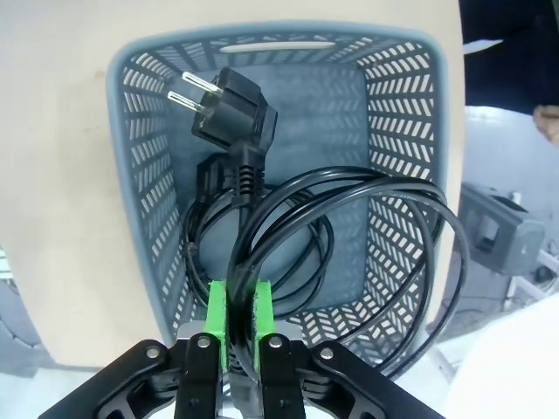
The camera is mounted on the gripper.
Question: Is the separation between the surface at column 467, row 156 and the camera under 70 centimetres?
A: No B: Yes
Answer: A: No

Question: Is the separation between the surface at column 16, row 144 and the camera under 10 centimetres?
A: Yes B: No
Answer: B: No

Question: Is the separation between the surface at column 348, row 42 and the camera under 30 centimetres?
A: No B: Yes
Answer: B: Yes

Question: Is the separation between the surface at column 193, row 57 and the camera under 38 centimetres?
A: No B: Yes
Answer: B: Yes

